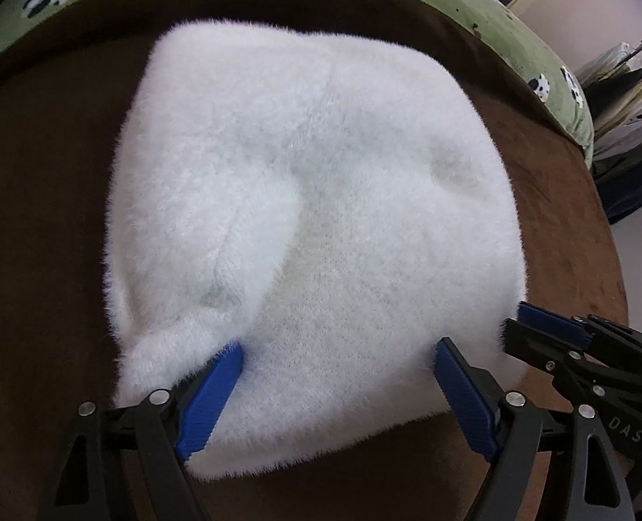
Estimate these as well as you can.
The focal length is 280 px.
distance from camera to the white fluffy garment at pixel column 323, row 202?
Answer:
~117 mm
